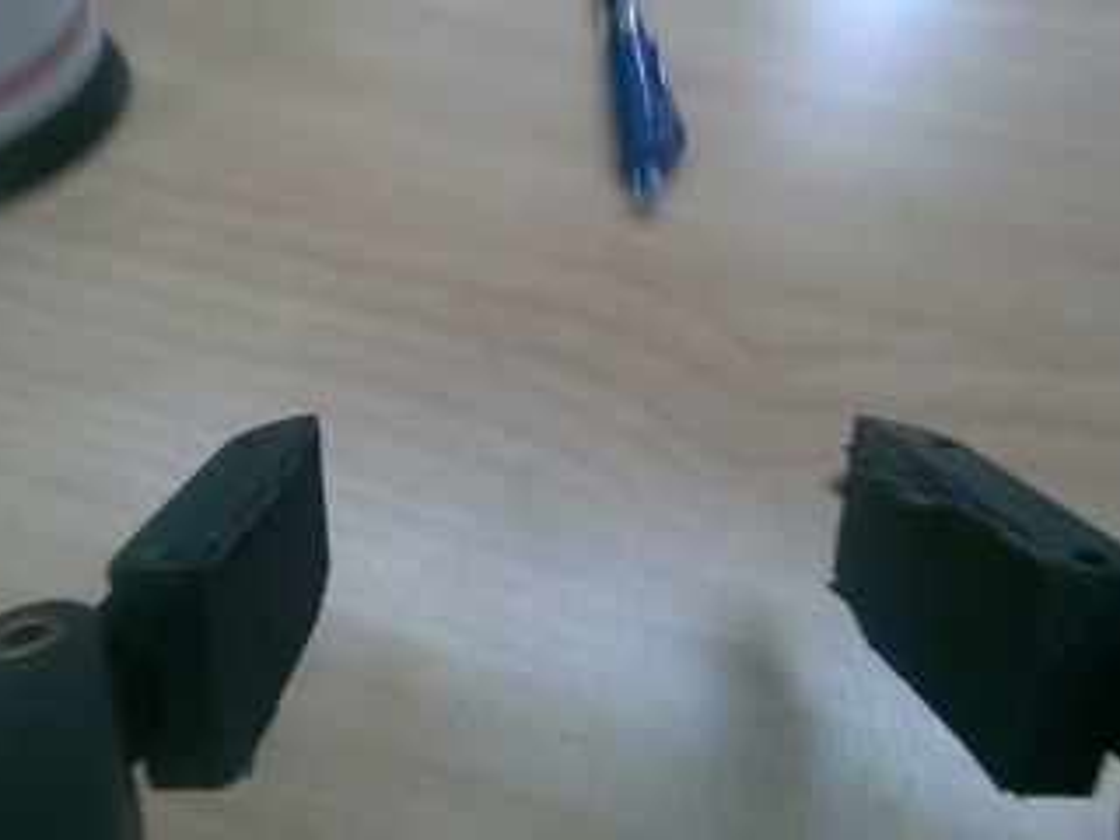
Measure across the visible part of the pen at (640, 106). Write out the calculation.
Real size ~ 1.4 cm
Edge pixels: (614, 109), (673, 103)
Size in the image = sqrt((673 - 614)**2 + (109 - 103)**2) = 59 px
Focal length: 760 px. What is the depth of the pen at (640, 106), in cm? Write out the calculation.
Distance from the camera = focal length * real size / size in the image = 760 * 1.4 / 59 = 18.0 cm
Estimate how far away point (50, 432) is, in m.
0.148
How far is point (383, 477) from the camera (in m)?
0.139
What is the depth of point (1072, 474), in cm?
13.4
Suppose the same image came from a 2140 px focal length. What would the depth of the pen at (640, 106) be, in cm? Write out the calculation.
Distance from the camera = focal length * real size / size in the image = 2140 * 1.4 / 59 = 50.8 cm
